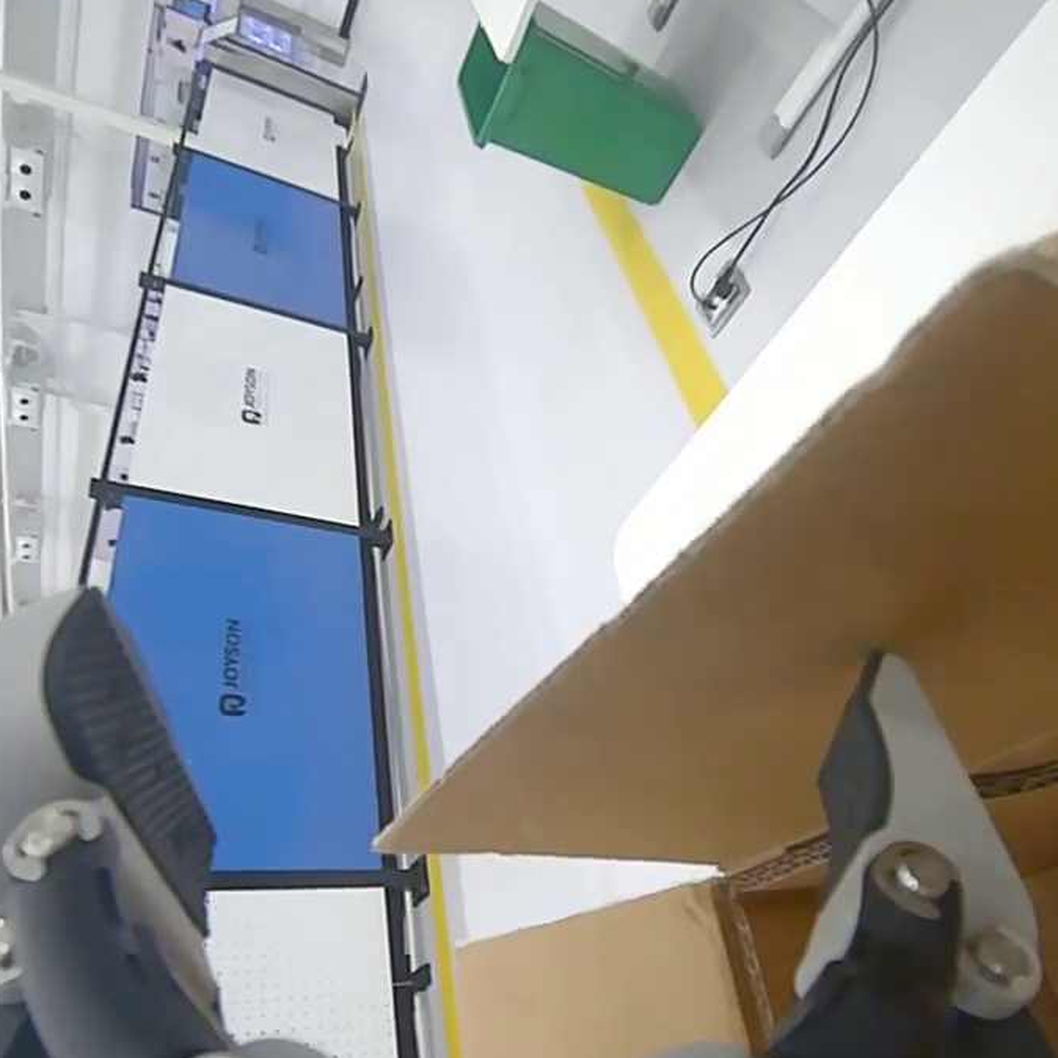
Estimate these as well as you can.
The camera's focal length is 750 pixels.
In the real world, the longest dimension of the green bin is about fifty-five centimetres.
